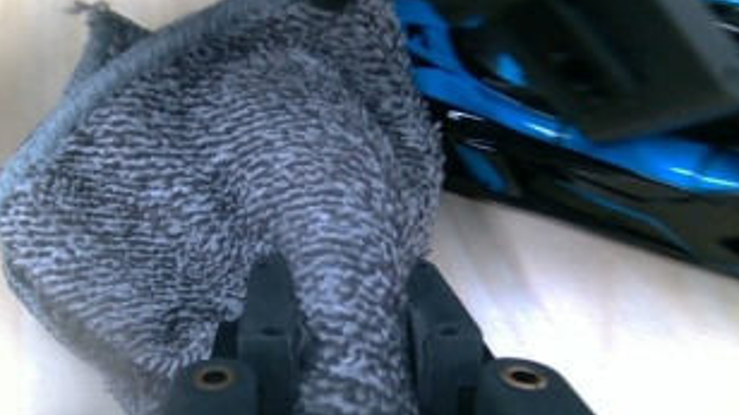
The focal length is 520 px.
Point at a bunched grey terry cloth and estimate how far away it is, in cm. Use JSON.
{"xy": [219, 181], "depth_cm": 10.1}
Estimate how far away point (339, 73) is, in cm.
10.3
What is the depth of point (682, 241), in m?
0.106
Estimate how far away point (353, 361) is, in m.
0.076
